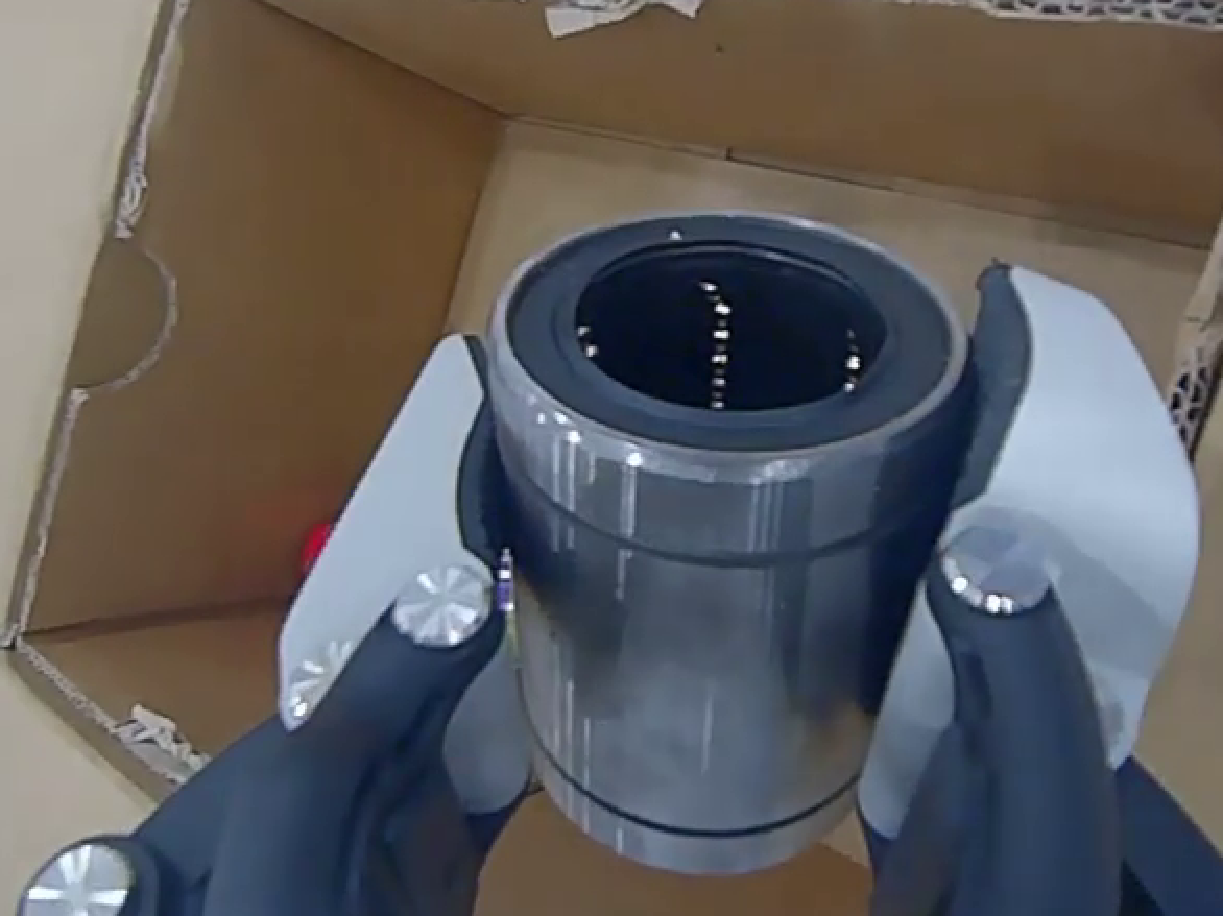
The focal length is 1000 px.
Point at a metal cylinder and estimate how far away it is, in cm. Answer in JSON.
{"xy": [716, 560], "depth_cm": 9.3}
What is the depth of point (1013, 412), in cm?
9.2
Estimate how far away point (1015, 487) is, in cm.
8.6
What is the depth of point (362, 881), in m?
0.068
